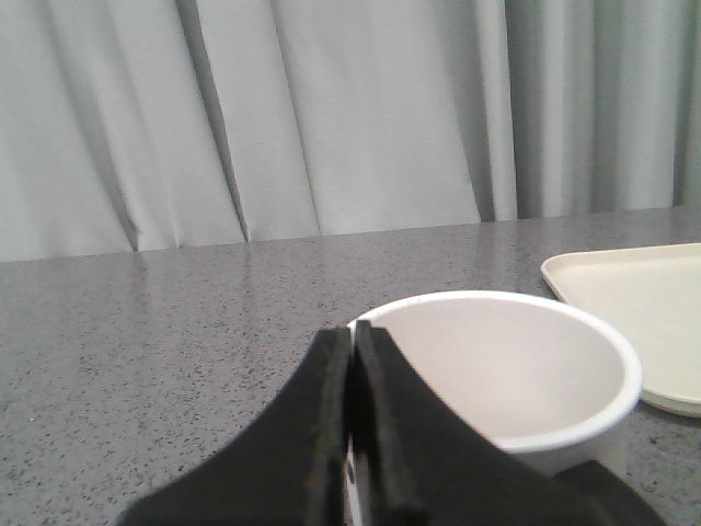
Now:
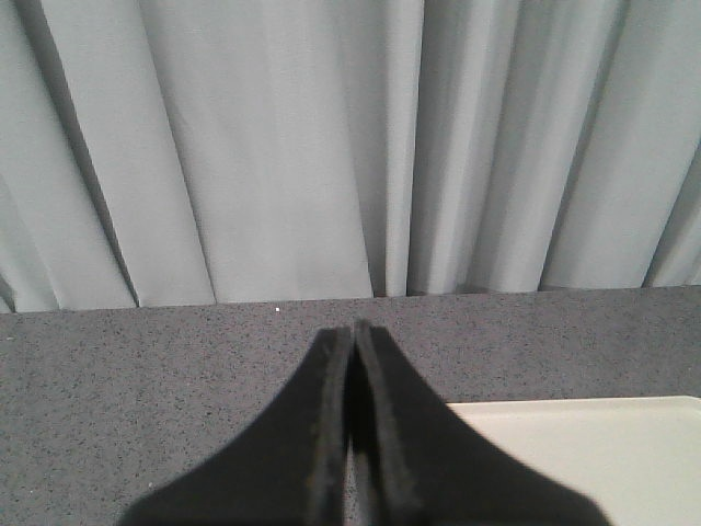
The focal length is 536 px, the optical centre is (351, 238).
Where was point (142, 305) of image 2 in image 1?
[251, 238]
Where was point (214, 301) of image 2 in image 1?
[318, 233]
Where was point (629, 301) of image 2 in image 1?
out of view
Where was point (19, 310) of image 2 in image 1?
[140, 249]
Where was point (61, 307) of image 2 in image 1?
[178, 244]
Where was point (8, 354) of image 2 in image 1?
[128, 271]
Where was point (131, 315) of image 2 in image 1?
[241, 249]
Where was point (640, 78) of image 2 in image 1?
out of view
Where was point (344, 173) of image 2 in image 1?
[439, 77]
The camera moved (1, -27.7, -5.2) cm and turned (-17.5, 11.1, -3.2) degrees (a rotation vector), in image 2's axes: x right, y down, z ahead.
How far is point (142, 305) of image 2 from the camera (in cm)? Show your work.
In image 1: (251, 238)
Lens distortion: small
Without the rotation = (251, 238) rotated by (17.5, -11.1, 3.2) degrees = (134, 54)
Disparity in y = 54 - 305 = -251 px
Pixels from centre = 54 - 238 = -184 px
Depth = (focal length * move down - pixels from centre * move ahead) / disparity = (536 * (-27.7) - (-184) * (-5.2)) / (-251) = (-14847.2 - 956.8) / (-251) = -15804 / (-251) = 63.0 cm
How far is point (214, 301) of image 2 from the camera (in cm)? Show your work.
In image 1: (318, 233)
Lens distortion: small
Without the rotation = (318, 233) rotated by (17.5, -11.1, 3.2) degrees = (211, 55)
Disparity in y = 55 - 301 = -246 px
Pixels from centre = 55 - 238 = -183 px
Depth = (focal length * move down - pixels from centre * move ahead) / disparity = (536 * (-27.7) - (-183) * (-5.2)) / (-246) = (-14847.2 - 951.6) / (-246) = -15798.8 / (-246) = 64.2 cm
